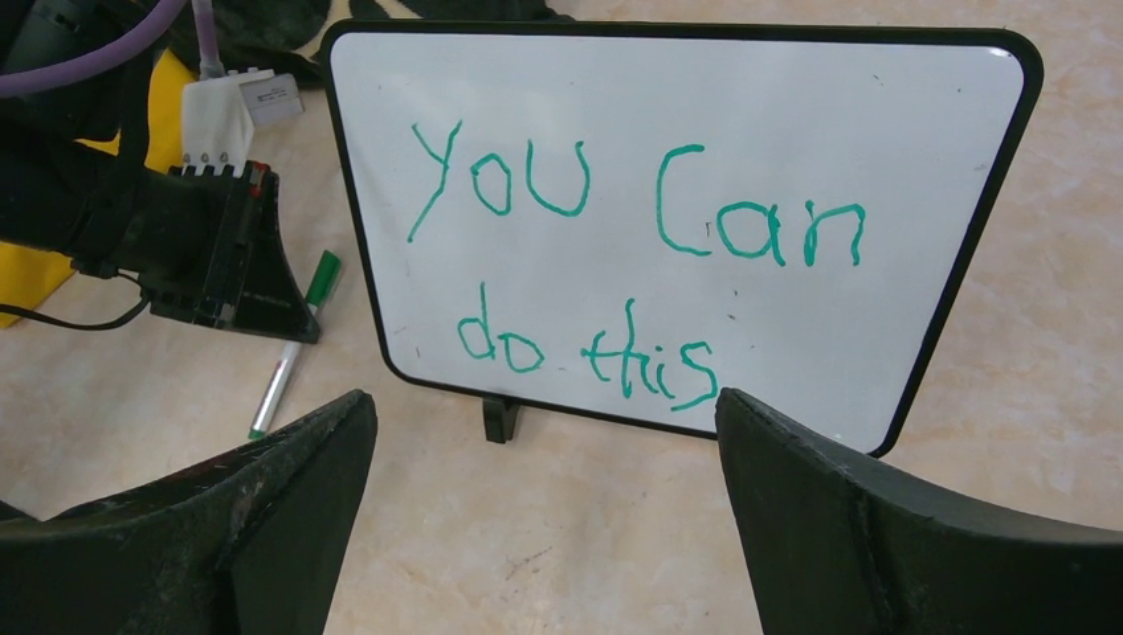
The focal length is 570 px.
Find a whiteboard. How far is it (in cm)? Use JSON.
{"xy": [821, 106], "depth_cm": 22.4}
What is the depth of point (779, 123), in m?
0.232
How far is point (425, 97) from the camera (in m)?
0.268
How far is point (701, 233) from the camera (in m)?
0.265
